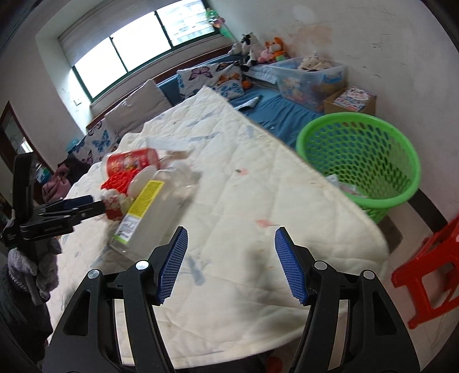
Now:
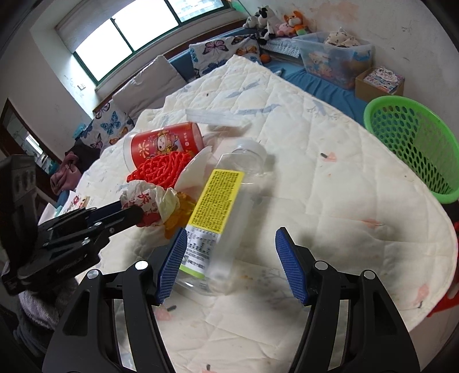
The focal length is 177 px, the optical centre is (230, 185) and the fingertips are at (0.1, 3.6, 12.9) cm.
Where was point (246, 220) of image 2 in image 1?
[171, 217]
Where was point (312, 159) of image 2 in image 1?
[228, 174]
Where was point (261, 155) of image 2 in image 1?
[185, 172]
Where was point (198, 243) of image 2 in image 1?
[129, 224]
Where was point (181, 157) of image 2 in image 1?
[135, 173]
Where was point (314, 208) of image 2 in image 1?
[218, 210]
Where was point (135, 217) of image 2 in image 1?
[99, 207]
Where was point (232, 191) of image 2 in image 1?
[153, 193]
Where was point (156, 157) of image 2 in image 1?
[121, 172]
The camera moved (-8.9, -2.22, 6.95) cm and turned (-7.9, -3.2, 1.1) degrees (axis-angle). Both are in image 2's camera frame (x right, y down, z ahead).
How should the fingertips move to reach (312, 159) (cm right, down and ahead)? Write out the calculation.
Same point in image 1: (228, 174)
Lens distortion: too large to triangulate
Depth ≈ 19.7 cm
Right of the camera ≈ 9.9 cm
Down from the camera ≈ -3.2 cm
From the fingertips = (right, down, depth) - fingertips = (9.9, -3.2, 19.7) - (0.1, 3.6, 12.9) = (9.8, -6.8, 6.8) cm
Is that point where the fingertips would close? no
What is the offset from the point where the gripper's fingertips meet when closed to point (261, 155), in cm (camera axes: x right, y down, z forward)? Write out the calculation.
Same point in image 1: (185, 172)
Lens distortion: small
Corrected for the turn = (185, 172) rotated by (7.9, 3.2, -1.1) degrees = (194, 148)
Parallax in x = 194 - 261 = -67 px
Pixels from centre = 194 - 230 = -36 px
Depth = (focal length * move right - pixels from centre * move ahead) / parallax = (177 * (-8.9) - (-36) * 6.95) / (-67) = (-1575.3 - (-250.2)) / (-67) = -1325.1 / (-67) = 19.8 cm
Right of the camera = (x - centre x) * depth / focal length = (261 - 230) * 19.8 / 177 = 3.5 cm
Down from the camera = (y - centre y) * depth / focal length = (155 - 185) * 19.8 / 177 = -3.4 cm
From the fingertips = (right, down, depth) - fingertips = (3.5, -3.4, 19.8) - (0.1, 3.6, 12.9) = (3.4, -7.0, 6.9) cm
Is that point where the fingertips would close? no
